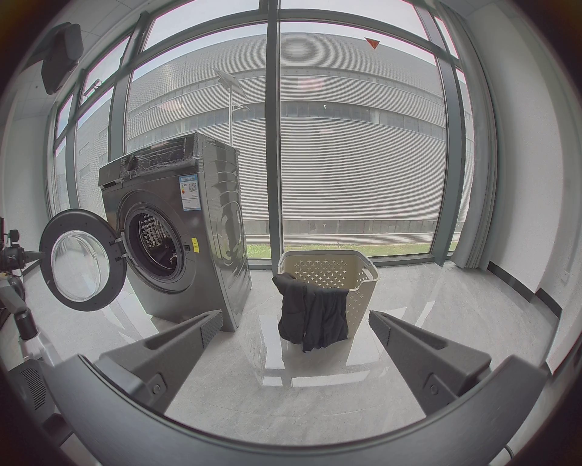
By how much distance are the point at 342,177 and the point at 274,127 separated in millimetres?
553

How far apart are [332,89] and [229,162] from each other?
859mm

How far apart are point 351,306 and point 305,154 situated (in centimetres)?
91.4

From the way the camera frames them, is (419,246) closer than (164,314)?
No

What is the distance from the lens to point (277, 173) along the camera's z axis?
2.938 ft

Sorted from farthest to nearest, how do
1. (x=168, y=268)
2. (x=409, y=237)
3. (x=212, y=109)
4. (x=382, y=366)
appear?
(x=409, y=237), (x=212, y=109), (x=168, y=268), (x=382, y=366)

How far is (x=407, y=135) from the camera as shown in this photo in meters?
0.895

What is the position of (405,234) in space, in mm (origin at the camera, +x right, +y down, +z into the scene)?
(989, 17, 1185)

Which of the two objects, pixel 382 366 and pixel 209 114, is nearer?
pixel 382 366

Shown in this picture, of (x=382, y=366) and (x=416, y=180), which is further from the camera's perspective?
(x=416, y=180)

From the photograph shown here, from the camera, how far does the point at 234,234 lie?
71.7 cm

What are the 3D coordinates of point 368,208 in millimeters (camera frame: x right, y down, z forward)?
(584, -181, 1105)

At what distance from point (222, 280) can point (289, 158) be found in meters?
0.831

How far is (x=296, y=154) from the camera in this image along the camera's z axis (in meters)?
0.972

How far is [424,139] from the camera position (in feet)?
2.936

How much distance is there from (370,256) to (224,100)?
5.401ft

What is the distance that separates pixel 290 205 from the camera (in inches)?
43.39

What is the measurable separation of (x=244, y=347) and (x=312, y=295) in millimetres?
427

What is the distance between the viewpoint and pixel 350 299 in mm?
519

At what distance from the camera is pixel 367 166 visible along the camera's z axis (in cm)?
99.3

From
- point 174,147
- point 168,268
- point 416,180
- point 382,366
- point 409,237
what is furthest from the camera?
point 409,237

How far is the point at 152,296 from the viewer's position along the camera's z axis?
0.595 m

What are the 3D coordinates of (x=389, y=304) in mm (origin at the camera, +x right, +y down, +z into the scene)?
(588, 426, 794)
